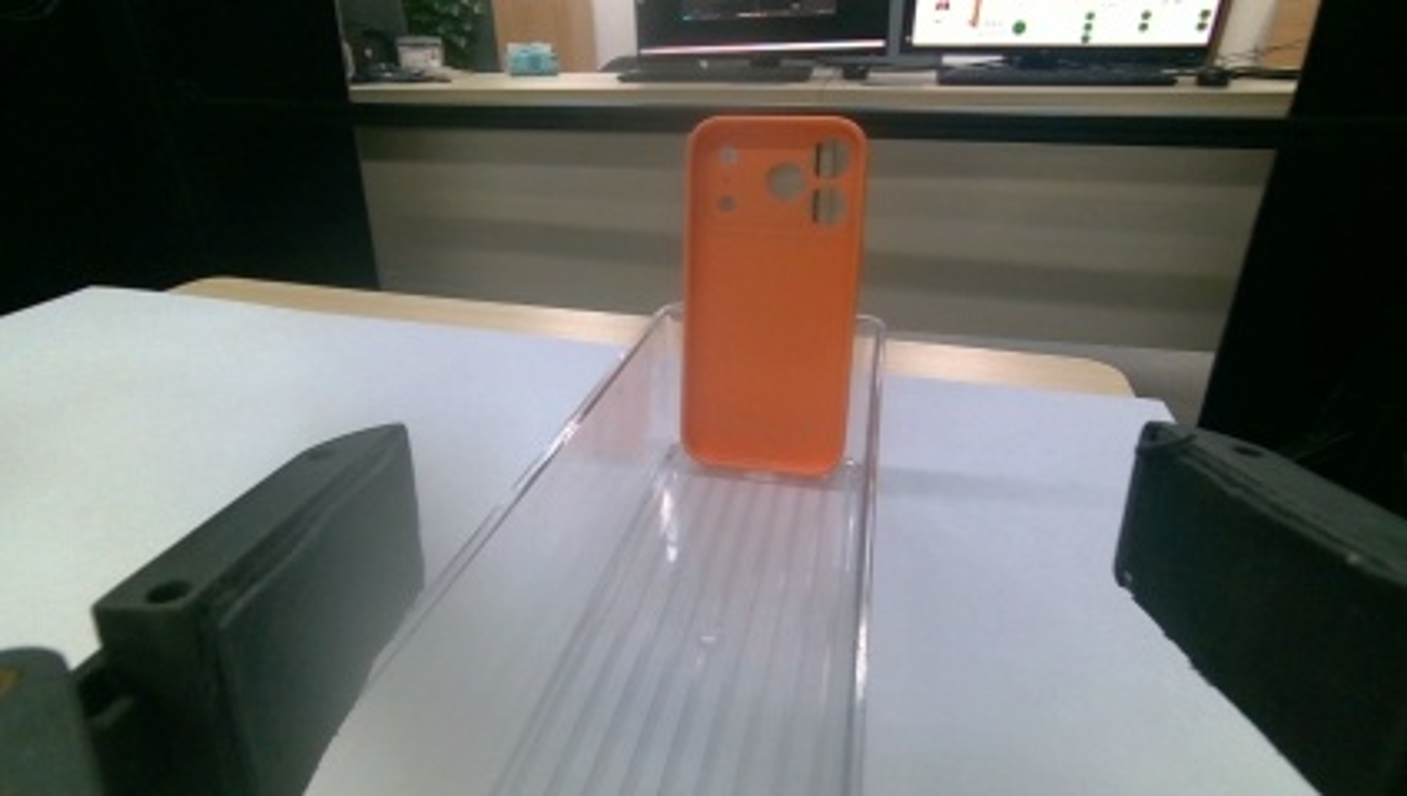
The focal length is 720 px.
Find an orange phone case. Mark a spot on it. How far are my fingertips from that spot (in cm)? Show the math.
Where the fingertips would meet: pixel (759, 439), depth ≈ 11.2 cm
Orange phone case: pixel (778, 167), depth ≈ 30.2 cm
Ahead = object depth − fingertip depth = 30.2 − 11.2 = 19.0 cm
Right of the fingertips ≈ 2.3 cm
Down from the fingertips ≈ -10.3 cm
Total distance = √(ahead² + right² + down²) = √(19.0² + 2.3² + (-10.3)²) = 21.7 cm
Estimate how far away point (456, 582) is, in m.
0.17
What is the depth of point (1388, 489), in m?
1.04
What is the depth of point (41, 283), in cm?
117.0
